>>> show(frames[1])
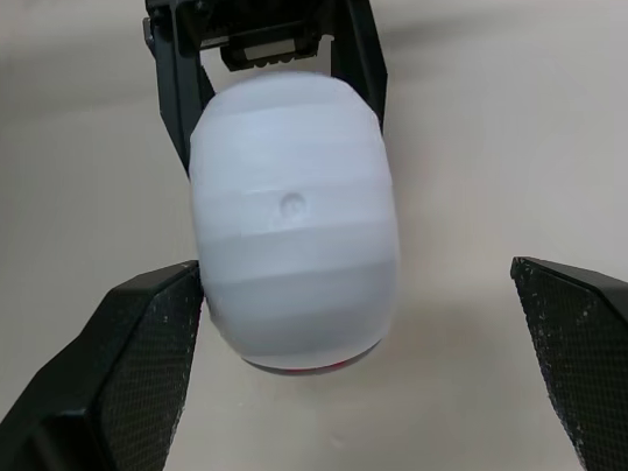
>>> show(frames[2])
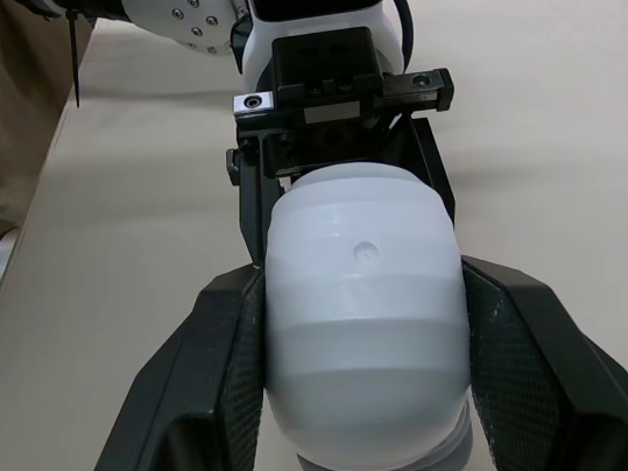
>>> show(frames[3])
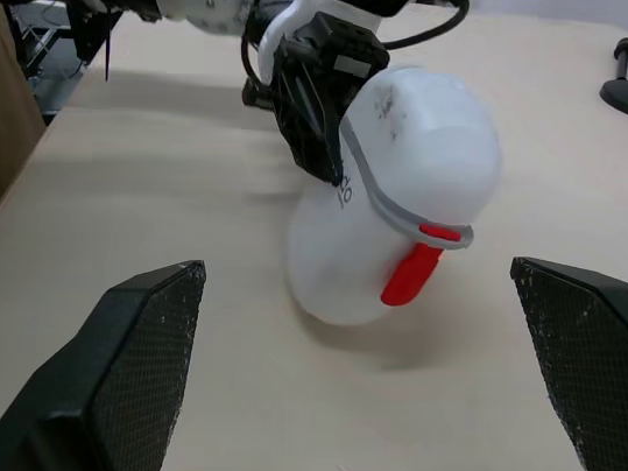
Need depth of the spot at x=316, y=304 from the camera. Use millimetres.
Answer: 189 millimeters.
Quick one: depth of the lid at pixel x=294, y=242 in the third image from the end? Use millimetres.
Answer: 87 millimeters.
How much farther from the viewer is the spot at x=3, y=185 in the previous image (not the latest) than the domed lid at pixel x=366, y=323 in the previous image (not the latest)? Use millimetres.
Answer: 574 millimeters.
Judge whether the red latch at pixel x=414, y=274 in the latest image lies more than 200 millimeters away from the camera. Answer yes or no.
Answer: No.
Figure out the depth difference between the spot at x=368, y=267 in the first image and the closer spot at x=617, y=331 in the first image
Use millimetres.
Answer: 22 millimeters.
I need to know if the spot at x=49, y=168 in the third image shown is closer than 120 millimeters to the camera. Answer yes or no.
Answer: No.
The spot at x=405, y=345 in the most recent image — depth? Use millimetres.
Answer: 207 millimeters.
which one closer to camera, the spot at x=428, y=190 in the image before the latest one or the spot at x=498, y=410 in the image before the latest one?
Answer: The spot at x=498, y=410 in the image before the latest one.
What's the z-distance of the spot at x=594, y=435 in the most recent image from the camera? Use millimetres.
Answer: 73 millimeters.
